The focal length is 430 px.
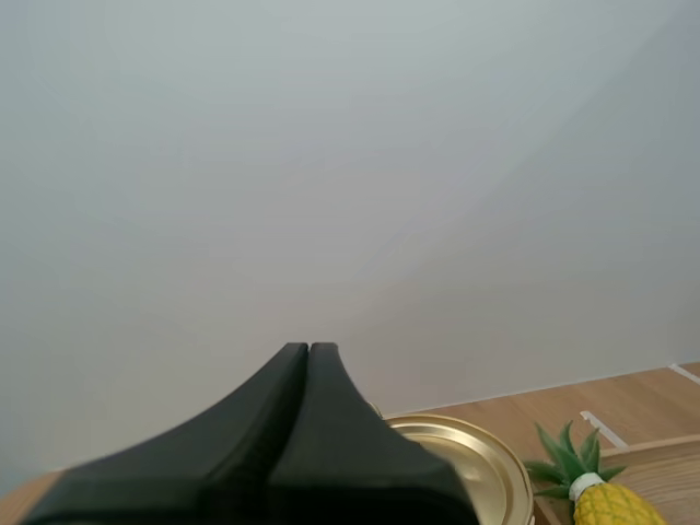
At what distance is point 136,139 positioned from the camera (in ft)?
1.383

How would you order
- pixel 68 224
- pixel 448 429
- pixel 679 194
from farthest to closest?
pixel 679 194 → pixel 68 224 → pixel 448 429

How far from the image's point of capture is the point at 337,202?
46.1 cm

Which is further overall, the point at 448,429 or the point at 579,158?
the point at 579,158

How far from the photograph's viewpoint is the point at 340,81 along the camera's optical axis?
43.0cm

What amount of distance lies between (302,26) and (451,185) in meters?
0.222

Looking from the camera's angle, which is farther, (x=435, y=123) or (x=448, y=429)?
(x=435, y=123)

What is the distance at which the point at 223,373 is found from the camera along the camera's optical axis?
1.616 ft

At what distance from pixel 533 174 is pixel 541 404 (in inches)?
10.91

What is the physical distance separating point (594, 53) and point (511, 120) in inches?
4.49

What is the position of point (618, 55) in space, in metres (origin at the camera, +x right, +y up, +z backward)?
(0.284, 0.224, -0.458)

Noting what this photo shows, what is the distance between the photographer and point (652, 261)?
523 mm

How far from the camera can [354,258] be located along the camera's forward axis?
1.569ft

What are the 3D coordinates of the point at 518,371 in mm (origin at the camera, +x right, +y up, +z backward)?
(204, -140, -537)

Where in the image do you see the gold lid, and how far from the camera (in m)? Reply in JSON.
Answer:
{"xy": [465, 464], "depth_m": 0.335}

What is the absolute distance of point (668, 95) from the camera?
1.559ft

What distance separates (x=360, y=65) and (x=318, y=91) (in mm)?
50

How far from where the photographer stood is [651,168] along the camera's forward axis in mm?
494
